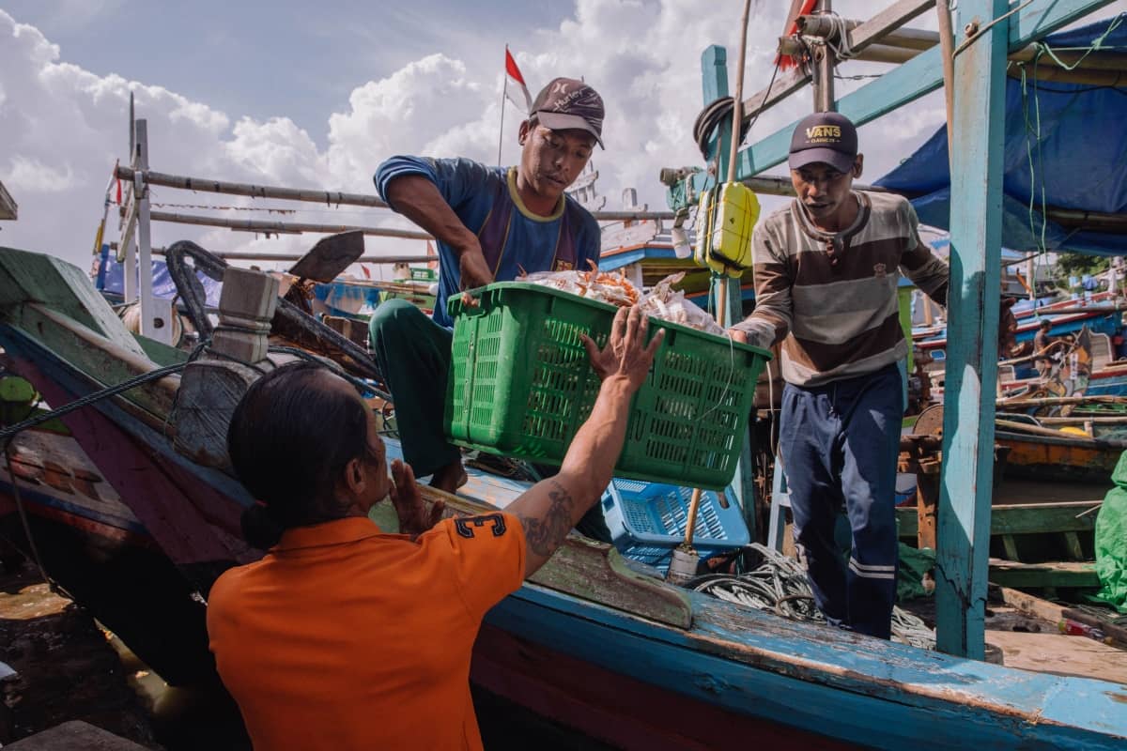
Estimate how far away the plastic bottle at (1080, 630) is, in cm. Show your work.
Edges: (1057, 624), (1109, 638)
Real size ≈ 33.4 cm
Size in pixels = √((1109 − 1057)² + (638 − 624)²) = 54 px
Focal length ≈ 680 px
Depth = focal length × real size ÷ size in pixels = 680 × 33.4 ÷ 54 = 420.6 cm
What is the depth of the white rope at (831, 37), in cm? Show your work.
Edges: (797, 19), (852, 46)
Real size ≈ 32.7 cm
Size in pixels = √((852 − 797)² + (46 − 19)²) = 61 px
Depth = focal length × real size ÷ size in pixels = 680 × 32.7 ÷ 61 = 364.5 cm
